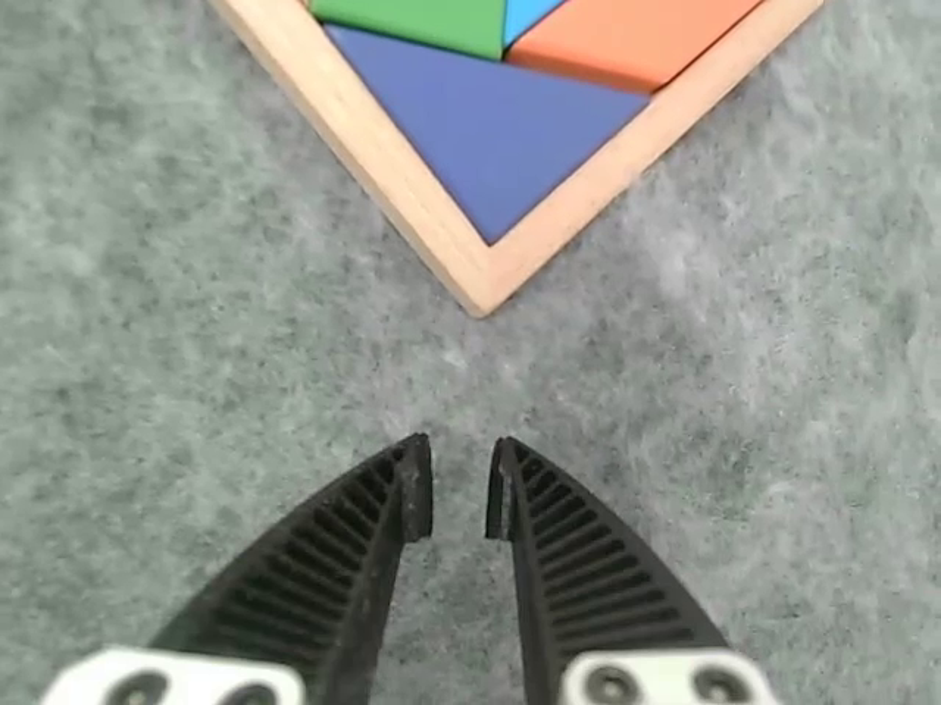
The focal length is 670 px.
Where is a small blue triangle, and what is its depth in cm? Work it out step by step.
Location: (502, 131)
Endpoints: (454, 200), (487, 60)
Size in pixels = √((487 − 454)² + (200 − 60)²) = 144 px
Actual size ≈ 2.8 cm
Distance from the camera = focal length × actual size ÷ size in pixels = 670 × 2.8 ÷ 144 = 13.0 cm
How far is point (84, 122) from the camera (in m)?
0.112
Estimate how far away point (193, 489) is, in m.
0.120
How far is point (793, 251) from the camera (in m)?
0.170
